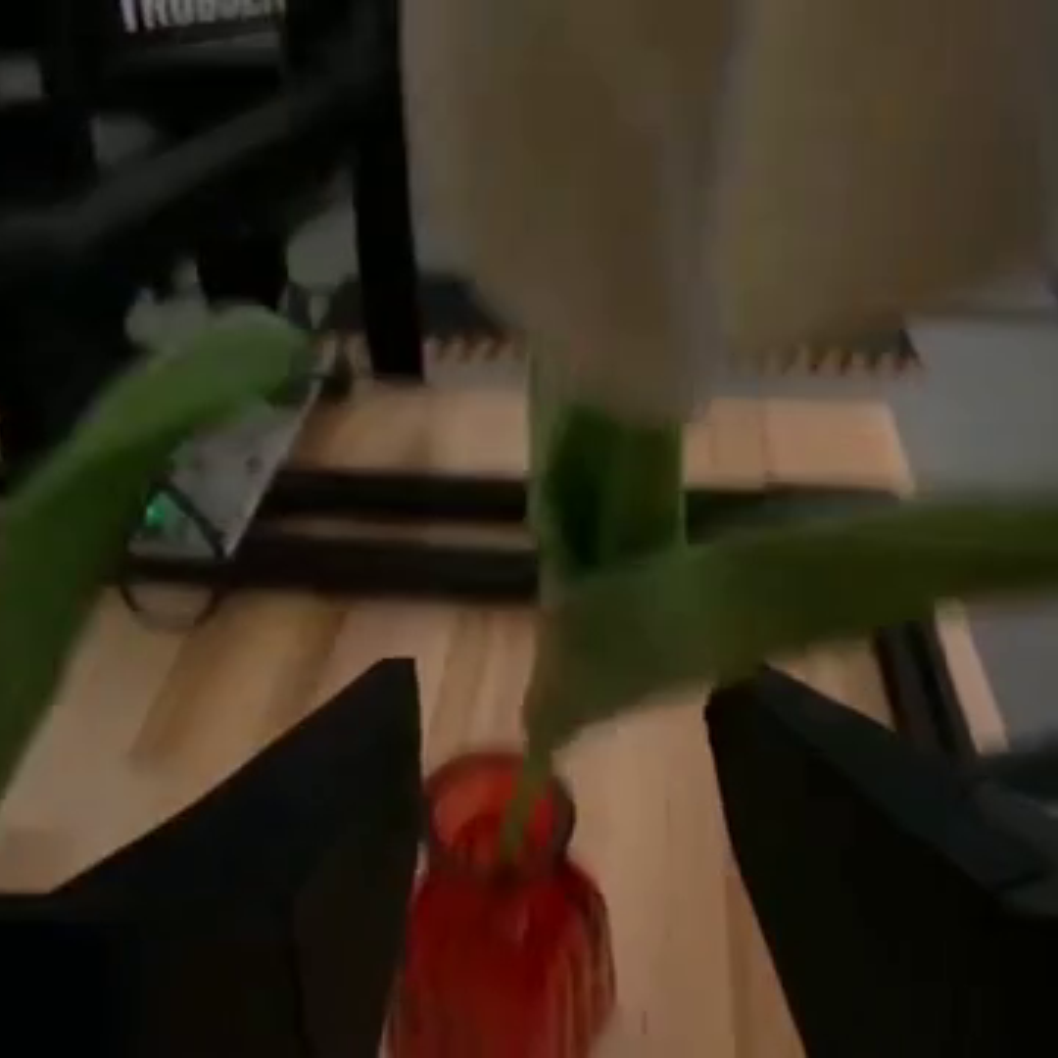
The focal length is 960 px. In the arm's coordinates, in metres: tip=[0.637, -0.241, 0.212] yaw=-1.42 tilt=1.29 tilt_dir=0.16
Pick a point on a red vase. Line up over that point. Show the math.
Red vase: pixel (504, 927)
Going straight down, the gripper lands: below the image
Offset right in the image ~ -0.011 m
Offset up in the image ~ 0.050 m
Image right, in the arm's axes = (cos(yaw), sin(yaw)) = (cos(-1.42), sin(-1.42)) = (0.150, -0.989)
Image up, in the arm's axes = (-sin(yaw), cos(yaw)) = (0.989, 0.150)
Move = offset right * image right + offset up * image up = -0.011 * (0.150, -0.989) + 0.050 * (0.989, 0.150) = (0.048, 0.018) m
Target = tip + move = (0.637, -0.241) + (0.048, 0.018) = (0.685, -0.223) m
Length of the move = sqrt(0.048**2 + 0.018**2) = 0.051 m
Lined up already (within 0.02 m)? 0.051 >= 0.02, so no
